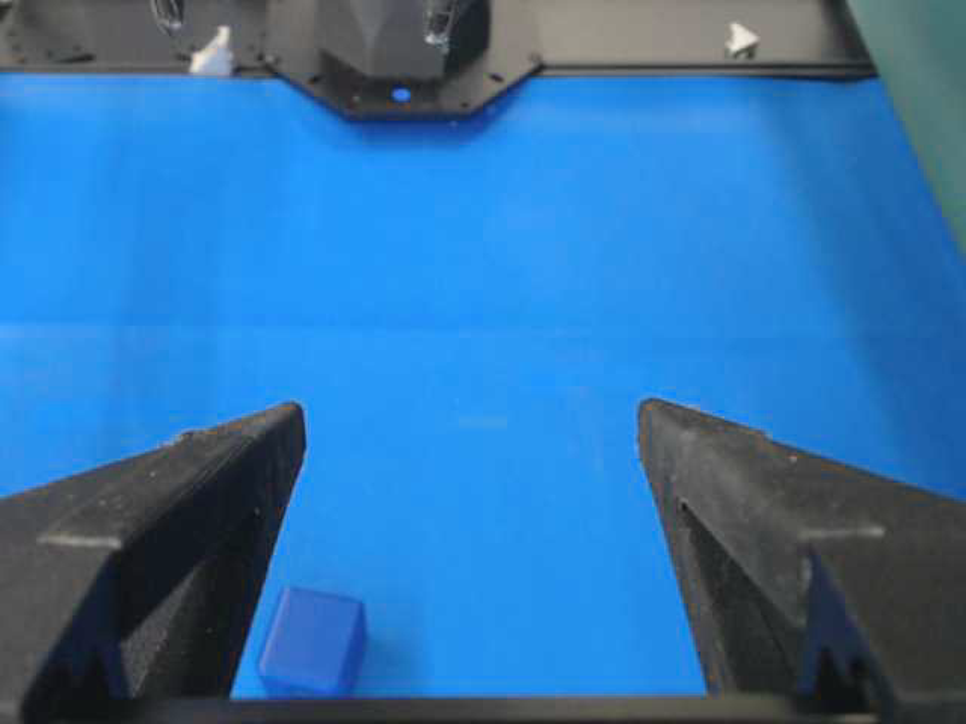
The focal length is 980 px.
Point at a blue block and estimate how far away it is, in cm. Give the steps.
Position in the image: (317, 634)
Edges: (267, 638), (360, 657)
Apparent size = sqrt((360 - 267)^2 + (657 - 638)^2) = 95 px
Actual size ≈ 4.2 cm
Distance = focal length * actual size / apparent size = 980 * 4.2 / 95 = 43.3 cm
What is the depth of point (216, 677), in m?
0.12
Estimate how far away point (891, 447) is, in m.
0.52
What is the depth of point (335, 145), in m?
0.66
